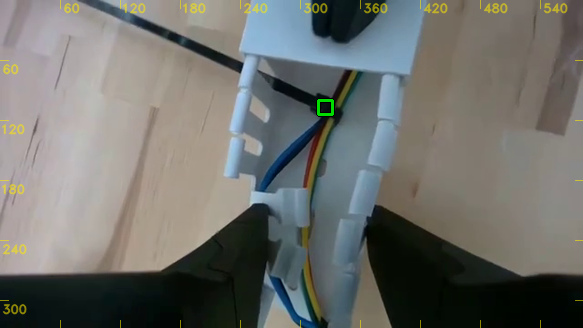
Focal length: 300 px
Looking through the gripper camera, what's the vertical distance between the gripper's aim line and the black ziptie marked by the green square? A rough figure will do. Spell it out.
Thirty-nine millimetres up.
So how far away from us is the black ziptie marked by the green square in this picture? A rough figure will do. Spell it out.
One hundred eight millimetres.
